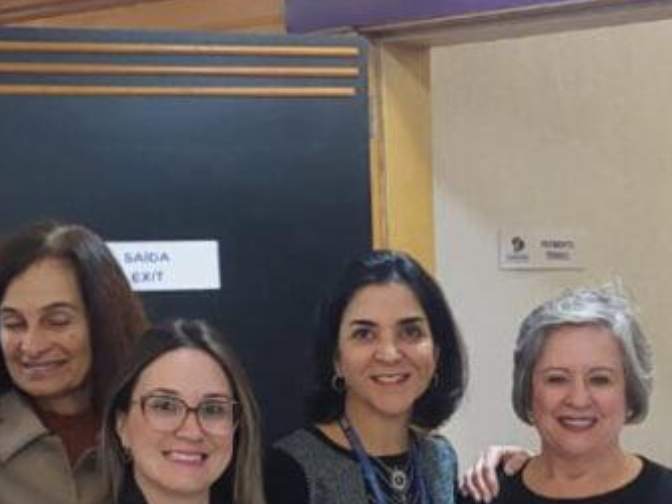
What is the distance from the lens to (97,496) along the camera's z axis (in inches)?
94.8

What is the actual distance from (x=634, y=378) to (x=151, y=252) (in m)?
1.12

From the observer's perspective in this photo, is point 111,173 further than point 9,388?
Yes

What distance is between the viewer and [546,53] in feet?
14.3

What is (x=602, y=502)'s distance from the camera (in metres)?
2.32

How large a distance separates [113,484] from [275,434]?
100 centimetres

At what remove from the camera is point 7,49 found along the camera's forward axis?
2946 mm

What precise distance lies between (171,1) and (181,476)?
86.5 inches

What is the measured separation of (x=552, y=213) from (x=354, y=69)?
1260 mm

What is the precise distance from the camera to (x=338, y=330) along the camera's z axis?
8.18 feet

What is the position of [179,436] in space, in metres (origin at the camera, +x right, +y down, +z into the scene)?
(-0.22, 0.26, 2.10)

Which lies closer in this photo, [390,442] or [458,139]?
[390,442]

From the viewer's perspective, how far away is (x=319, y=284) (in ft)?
10.6

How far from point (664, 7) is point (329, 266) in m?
0.97

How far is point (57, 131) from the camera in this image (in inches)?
117

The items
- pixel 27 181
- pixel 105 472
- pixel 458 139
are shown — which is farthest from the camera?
pixel 458 139

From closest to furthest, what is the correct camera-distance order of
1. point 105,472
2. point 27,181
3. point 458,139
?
point 105,472
point 27,181
point 458,139

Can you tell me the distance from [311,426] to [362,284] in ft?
0.85

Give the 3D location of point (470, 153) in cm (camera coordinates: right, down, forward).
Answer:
(38, -27, 404)

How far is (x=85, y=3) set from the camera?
13.8 feet

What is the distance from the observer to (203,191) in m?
3.11

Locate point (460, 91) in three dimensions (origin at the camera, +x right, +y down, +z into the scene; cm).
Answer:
(35, -45, 404)

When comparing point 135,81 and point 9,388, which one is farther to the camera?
point 135,81
